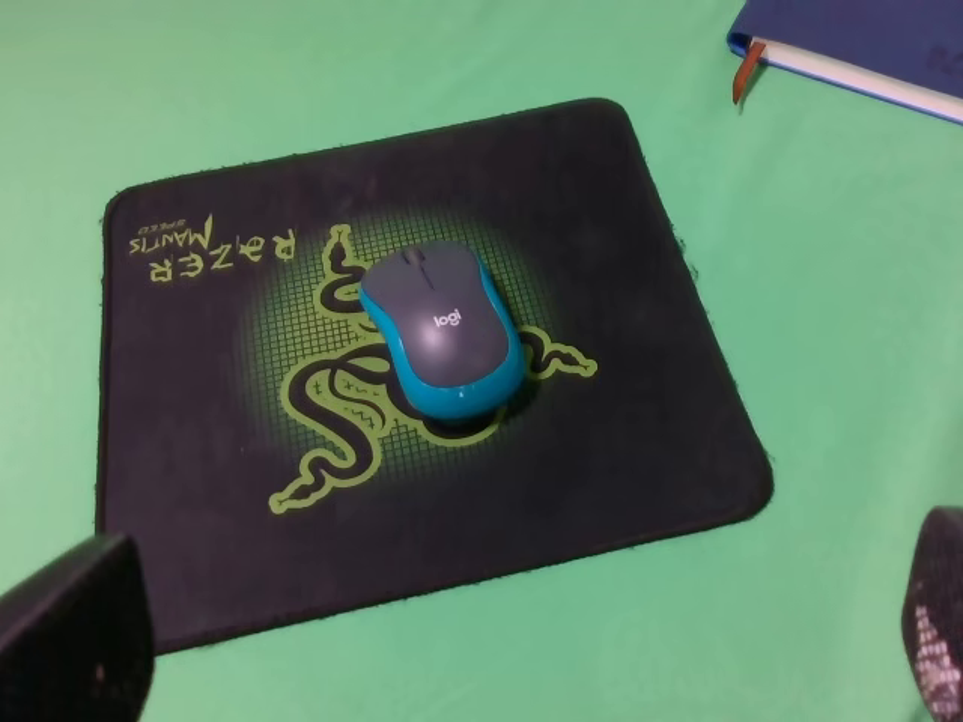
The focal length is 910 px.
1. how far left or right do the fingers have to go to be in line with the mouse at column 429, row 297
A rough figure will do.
Should be 3 centimeters to the left.
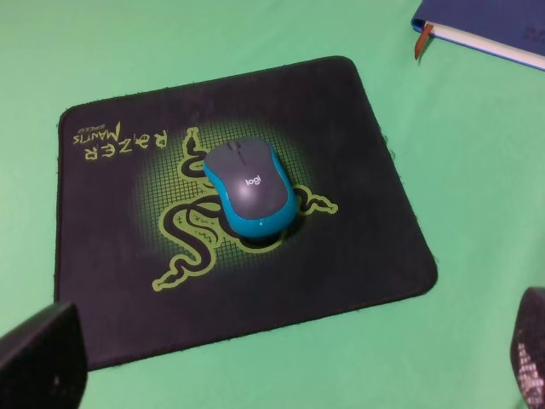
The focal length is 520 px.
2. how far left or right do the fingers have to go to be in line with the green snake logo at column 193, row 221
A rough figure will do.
Should be 7 centimeters to the left.
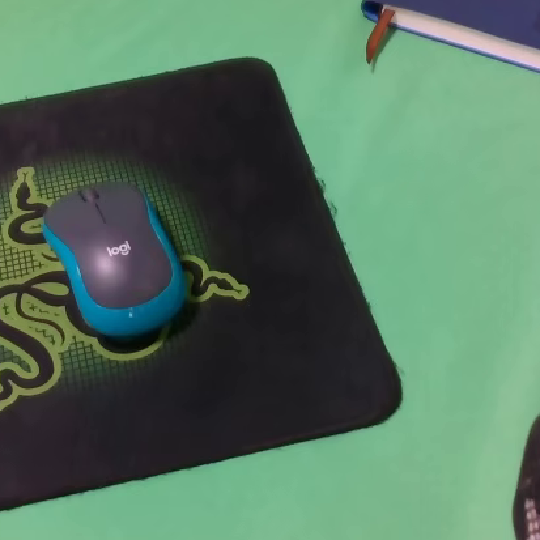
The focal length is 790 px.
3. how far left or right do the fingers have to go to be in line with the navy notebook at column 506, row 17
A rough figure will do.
Should be 20 centimeters to the right.
